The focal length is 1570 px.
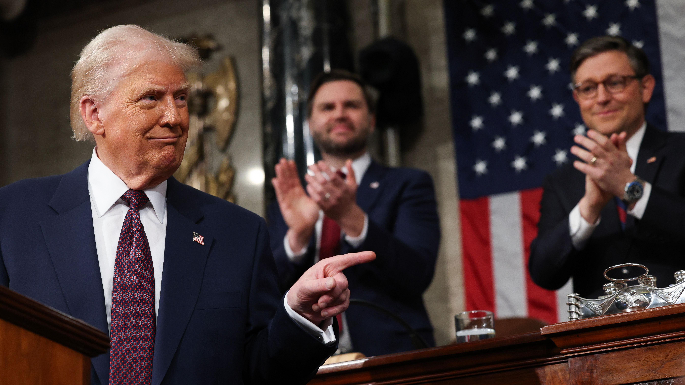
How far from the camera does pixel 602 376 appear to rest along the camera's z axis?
12.1ft

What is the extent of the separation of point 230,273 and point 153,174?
0.35 metres

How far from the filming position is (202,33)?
13.9 m

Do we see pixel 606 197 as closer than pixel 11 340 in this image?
No

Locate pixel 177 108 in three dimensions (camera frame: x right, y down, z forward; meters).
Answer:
(-0.45, -0.23, 4.29)

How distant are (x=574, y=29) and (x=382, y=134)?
5.65 feet

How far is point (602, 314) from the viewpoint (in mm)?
3947

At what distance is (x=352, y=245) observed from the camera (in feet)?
22.4

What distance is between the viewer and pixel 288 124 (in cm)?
1097

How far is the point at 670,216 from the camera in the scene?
17.9 ft

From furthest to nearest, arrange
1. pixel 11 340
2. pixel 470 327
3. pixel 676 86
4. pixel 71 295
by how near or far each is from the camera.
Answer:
pixel 676 86 → pixel 470 327 → pixel 71 295 → pixel 11 340

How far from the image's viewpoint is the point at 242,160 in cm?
1313

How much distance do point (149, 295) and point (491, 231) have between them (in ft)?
24.3

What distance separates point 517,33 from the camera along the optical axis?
37.3ft

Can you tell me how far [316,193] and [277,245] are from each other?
2.89ft

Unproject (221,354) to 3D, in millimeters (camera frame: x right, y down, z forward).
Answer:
(-302, 407, 3922)

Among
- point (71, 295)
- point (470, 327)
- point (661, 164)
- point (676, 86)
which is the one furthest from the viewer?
point (676, 86)

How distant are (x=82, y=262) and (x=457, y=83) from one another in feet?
26.4

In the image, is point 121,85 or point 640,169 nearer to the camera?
point 121,85

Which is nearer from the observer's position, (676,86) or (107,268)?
(107,268)

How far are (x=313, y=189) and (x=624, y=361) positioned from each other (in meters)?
3.28

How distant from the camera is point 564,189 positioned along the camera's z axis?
6.34 meters

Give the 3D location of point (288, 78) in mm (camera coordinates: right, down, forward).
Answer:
(-379, -805, 11102)
